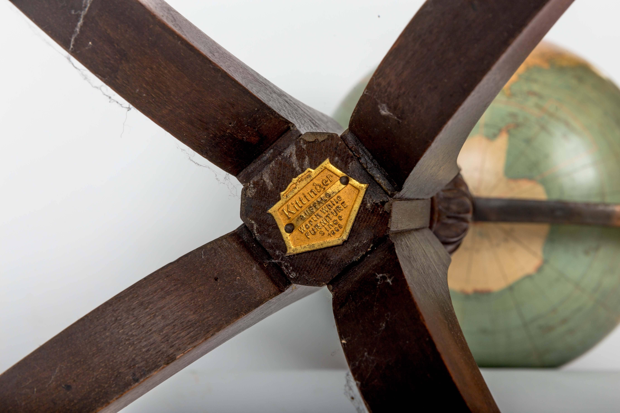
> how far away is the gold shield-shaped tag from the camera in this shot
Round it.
The distance between the camera and the gold shield-shaped tag comes out to 0.22 m.
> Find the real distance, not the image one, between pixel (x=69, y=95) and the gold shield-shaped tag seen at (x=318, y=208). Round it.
The 3D distance between pixel (x=69, y=95) and the gold shield-shaped tag seen at (x=318, y=208) comes to 0.19 m.
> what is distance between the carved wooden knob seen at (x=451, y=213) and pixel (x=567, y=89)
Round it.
A string stretched from the carved wooden knob seen at (x=451, y=213) to pixel (x=567, y=89) would measure 0.12 m.
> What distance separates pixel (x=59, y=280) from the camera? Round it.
The estimated depth of pixel (x=59, y=280) from the camera is 0.35 m.
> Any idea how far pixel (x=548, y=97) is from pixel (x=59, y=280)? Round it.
The vector from pixel (x=548, y=97) to pixel (x=59, y=280) has a length of 0.31 m.
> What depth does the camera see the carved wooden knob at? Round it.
From where the picture was taken, the carved wooden knob is about 0.33 m away.
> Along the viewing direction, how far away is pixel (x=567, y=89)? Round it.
Pixel (x=567, y=89) has a depth from the camera of 0.38 m.
